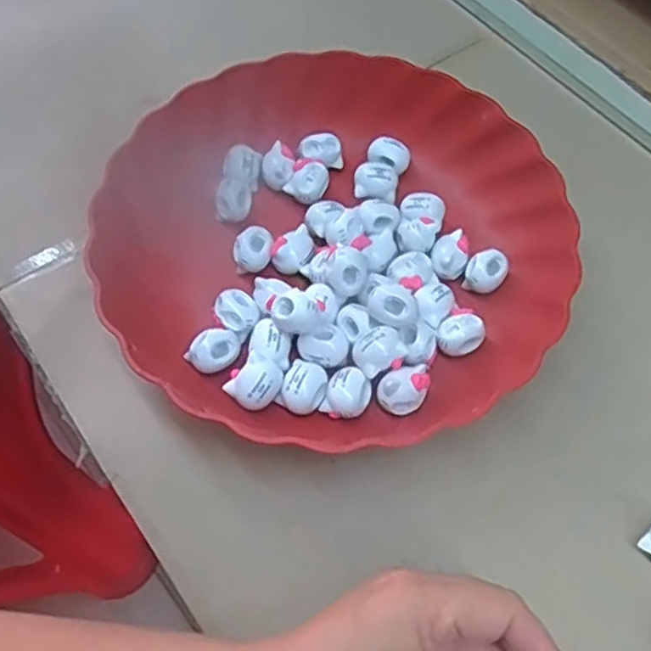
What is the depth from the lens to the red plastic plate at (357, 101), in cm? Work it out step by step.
Opposite edges: (85, 256), (580, 256)
True size across the line of sight ≈ 26.9 cm
Apparent size = 580 - 85 = 495 px
Focal length ≈ 680 px
Distance = focal length × true size / apparent size = 680 × 26.9 / 495 = 37.0 cm
